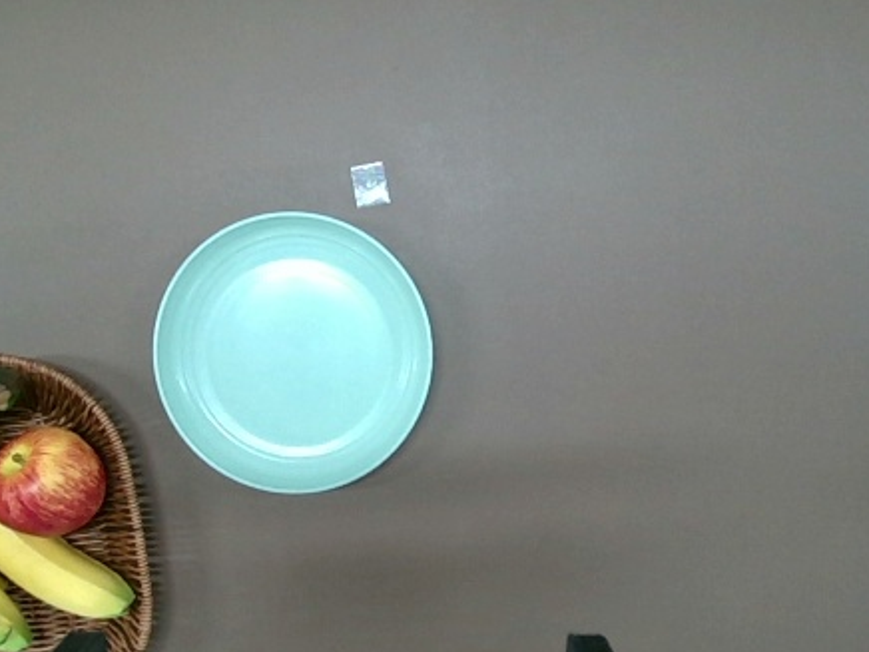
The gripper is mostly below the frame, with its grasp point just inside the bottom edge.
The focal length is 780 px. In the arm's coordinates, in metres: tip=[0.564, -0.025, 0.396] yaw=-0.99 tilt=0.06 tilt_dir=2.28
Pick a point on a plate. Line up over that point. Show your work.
Plate: at (291, 337)
Where the gripper would land: (405, 393)
Error right in the image ≈ -0.081 m
Error up in the image ≈ 0.040 m
Image right, in the arm's axes = (cos(yaw), sin(yaw)) = (cos(-0.99), sin(-0.99)) = (0.549, -0.836)
Image up, in the arm's axes = (-sin(yaw), cos(yaw)) = (0.836, 0.549)
Move = error right · image right + error up · image up = -0.081 · (0.549, -0.836) + 0.040 · (0.836, 0.549) = (-0.011, 0.090) m
Goal = tip + move = (0.564, -0.025) + (-0.011, 0.090) = (0.553, 0.065) m
Length of the move = √((-0.011)² + 0.090²) = 0.091 m
Already lined up (within 0.02 m)? 0.091 ≥ 0.02, so no
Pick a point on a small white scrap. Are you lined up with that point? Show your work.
Small white scrap: at (367, 178)
Where the gripper would land: (405, 393)
Error right in the image ≈ -0.024 m
Error up in the image ≈ 0.152 m
Image right, in the arm's axes = (cos(yaw), sin(yaw)) = (cos(-0.99), sin(-0.99)) = (0.549, -0.836)
Image up, in the arm's axes = (-sin(yaw), cos(yaw)) = (0.836, 0.549)
Move = error right · image right + error up · image up = -0.024 · (0.549, -0.836) + 0.152 · (0.836, 0.549) = (0.114, 0.104) m
Goal = tip + move = (0.564, -0.025) + (0.114, 0.104) = (0.678, 0.079) m
Length of the move = √(0.114² + 0.104²) = 0.154 m
Lined up (within 0.02 m)? 0.154 ≥ 0.02, so no
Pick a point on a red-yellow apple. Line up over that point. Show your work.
Red-yellow apple: at (44, 479)
Where the gripper would land: (405, 393)
Error right in the image ≈ -0.239 m
Error up in the image ≈ -0.047 m
Image right, in the arm's axes = (cos(yaw), sin(yaw)) = (cos(-0.99), sin(-0.99)) = (0.549, -0.836)
Image up, in the arm's axes = (-sin(yaw), cos(yaw)) = (0.836, 0.549)
Move = error right · image right + error up · image up = -0.239 · (0.549, -0.836) + (-0.047) · (0.836, 0.549) = (-0.171, 0.174) m
Goal = tip + move = (0.564, -0.025) + (-0.171, 0.174) = (0.393, 0.149) m
Length of the move = √((-0.171)² + 0.174²) = 0.244 m
Already lined up (within 0.02 m)? 0.244 ≥ 0.02, so no
